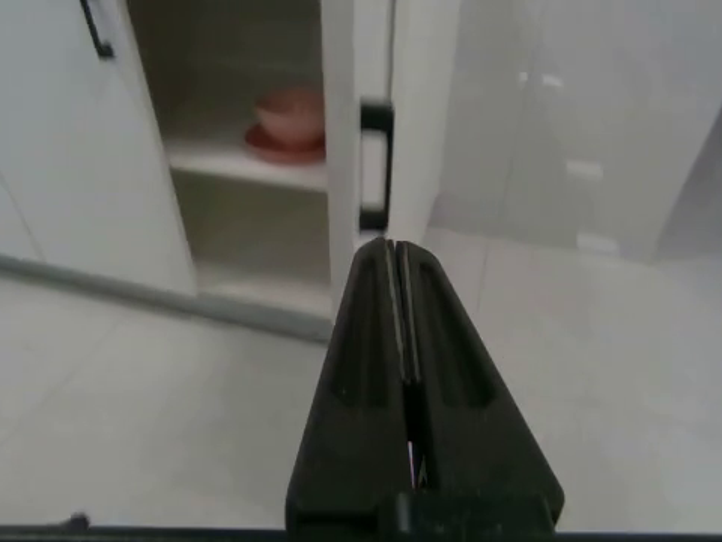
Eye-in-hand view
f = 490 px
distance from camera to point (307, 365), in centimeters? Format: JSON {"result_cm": 101.5}
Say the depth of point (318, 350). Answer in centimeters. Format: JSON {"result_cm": 103.8}
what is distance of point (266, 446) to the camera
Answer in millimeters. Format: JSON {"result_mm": 871}
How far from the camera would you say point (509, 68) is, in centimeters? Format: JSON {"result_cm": 112.4}
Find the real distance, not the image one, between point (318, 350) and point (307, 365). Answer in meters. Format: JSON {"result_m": 0.041}
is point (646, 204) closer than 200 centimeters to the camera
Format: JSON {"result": true}
